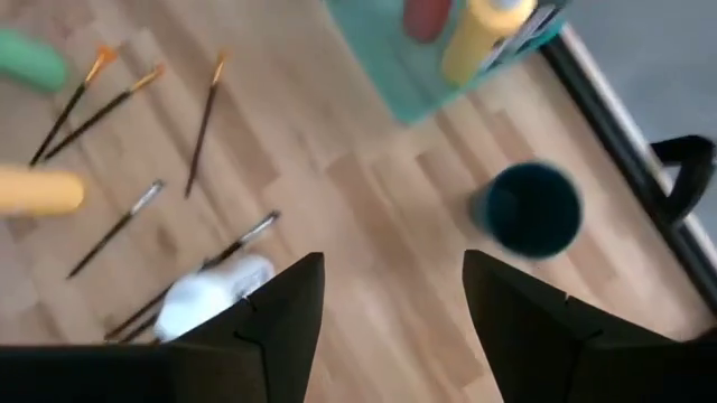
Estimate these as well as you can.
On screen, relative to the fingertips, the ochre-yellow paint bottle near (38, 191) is higher.
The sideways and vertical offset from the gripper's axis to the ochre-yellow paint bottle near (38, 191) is 33.6 centimetres to the left and 6.1 centimetres down.
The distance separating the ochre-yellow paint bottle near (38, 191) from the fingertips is 41.7 centimetres.
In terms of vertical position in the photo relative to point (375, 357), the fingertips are further up.
